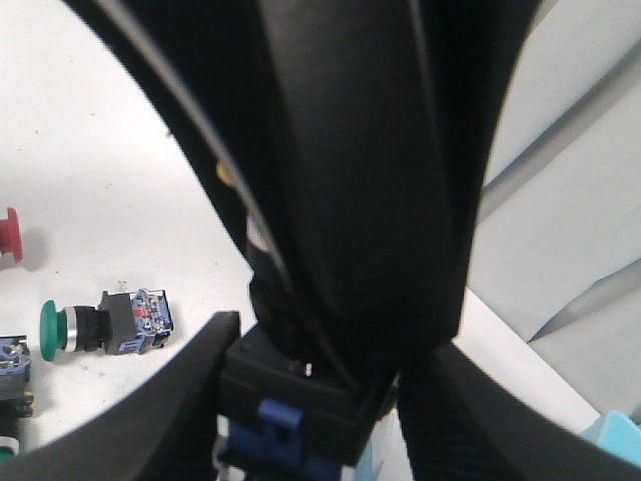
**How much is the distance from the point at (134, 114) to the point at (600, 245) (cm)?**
45.8 centimetres

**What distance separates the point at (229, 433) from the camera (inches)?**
2.6 inches

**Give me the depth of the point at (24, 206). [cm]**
39.4 centimetres

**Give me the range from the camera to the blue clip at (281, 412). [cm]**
7.3 centimetres

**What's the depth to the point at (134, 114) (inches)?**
20.0 inches

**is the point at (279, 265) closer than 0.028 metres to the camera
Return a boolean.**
false

